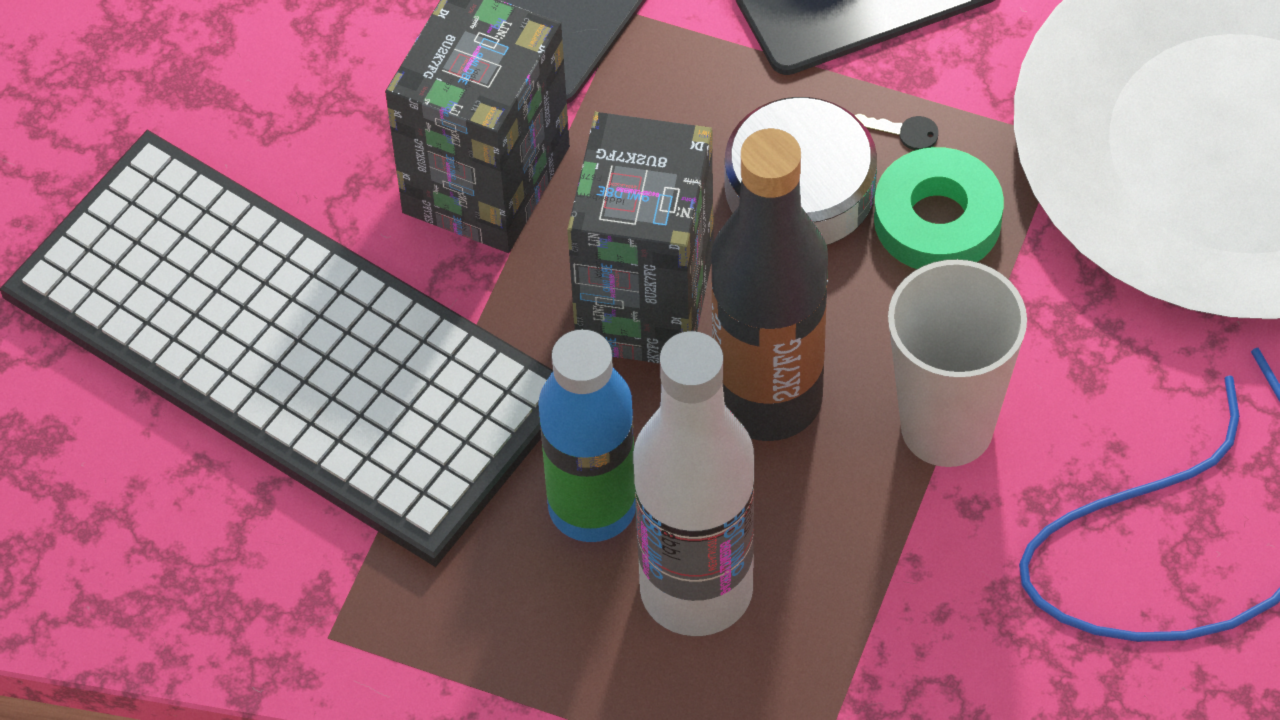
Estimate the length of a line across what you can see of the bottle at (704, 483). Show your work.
Physical size ≈ 5.9 cm
Opposite edges: (635, 483), (753, 483)
Apparent size = 753 − 635 = 118 px
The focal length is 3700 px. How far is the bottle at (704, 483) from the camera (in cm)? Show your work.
Depth = focal length × physical size / apparent size = 3700 × 5.9 / 118 = 185.0 cm
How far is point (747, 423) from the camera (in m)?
1.99
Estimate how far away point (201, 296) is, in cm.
203.7
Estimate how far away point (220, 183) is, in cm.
208.0
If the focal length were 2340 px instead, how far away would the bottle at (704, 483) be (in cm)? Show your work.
Depth = focal length × physical size / apparent size = 2340 × 5.9 / 118 = 117.0 cm
